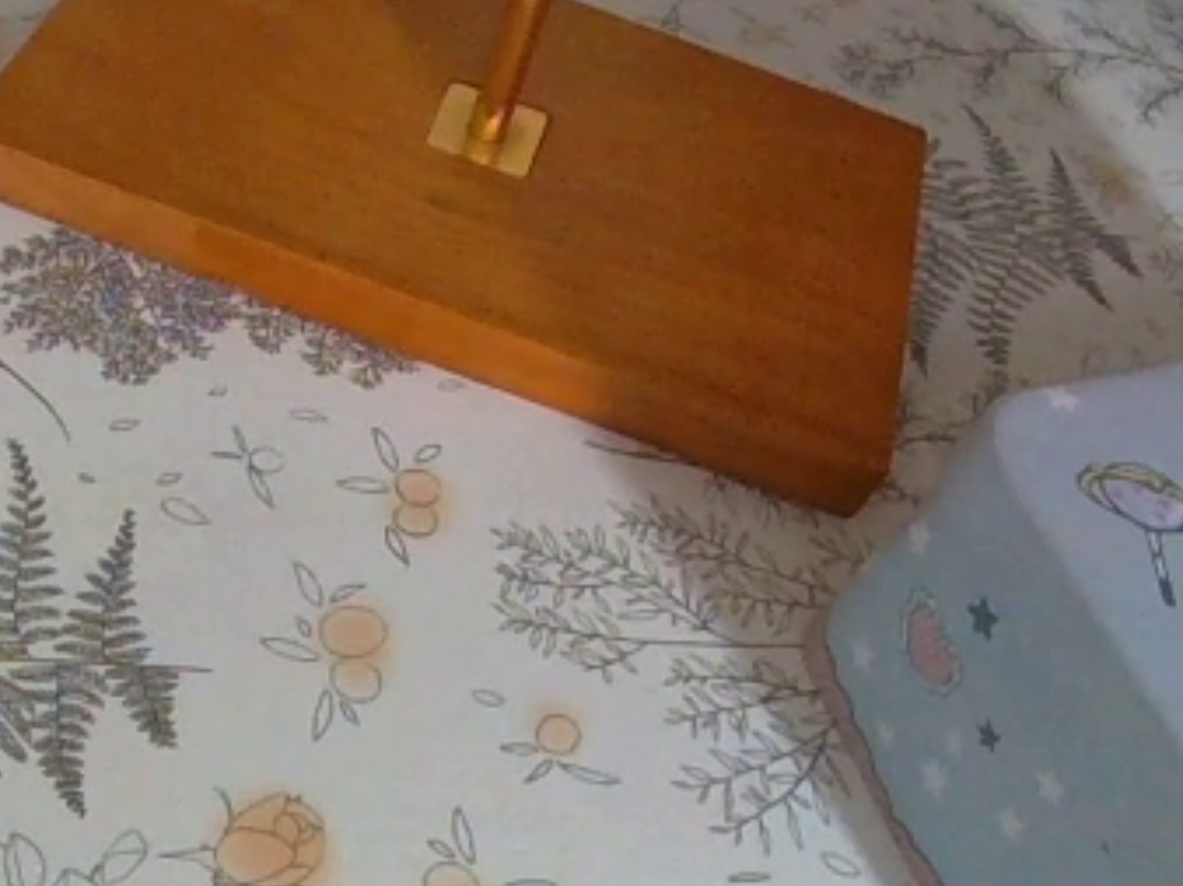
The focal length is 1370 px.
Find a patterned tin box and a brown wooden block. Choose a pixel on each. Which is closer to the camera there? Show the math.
Patterned tin box: pixel (1174, 639), depth ~ 20.1 cm
Brown wooden block: pixel (694, 278), depth ~ 30.8 cm
Comparison: 20.1 < 30.8
Answer: patterned tin box
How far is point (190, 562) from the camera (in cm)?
26.4
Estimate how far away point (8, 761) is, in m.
0.235
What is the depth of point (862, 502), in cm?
29.4
